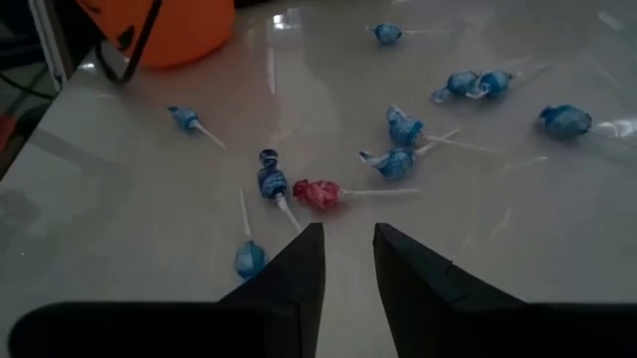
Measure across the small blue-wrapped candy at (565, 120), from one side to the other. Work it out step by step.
Physical size: about 2.2 cm
Edge pixels: (565, 104), (565, 137)
Size in the image = 137 - 104 = 33 px
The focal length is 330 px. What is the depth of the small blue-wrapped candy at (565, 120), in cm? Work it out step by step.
Depth = focal length * physical size / size in the image = 330 * 2.2 / 33 = 22.0 cm
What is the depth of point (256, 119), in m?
0.296
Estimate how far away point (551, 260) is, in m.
0.173
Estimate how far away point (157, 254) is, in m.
0.221
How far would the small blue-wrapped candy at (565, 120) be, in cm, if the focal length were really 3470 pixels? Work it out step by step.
Depth = focal length * physical size / size in the image = 3470 * 2.2 / 33 = 231.3 cm
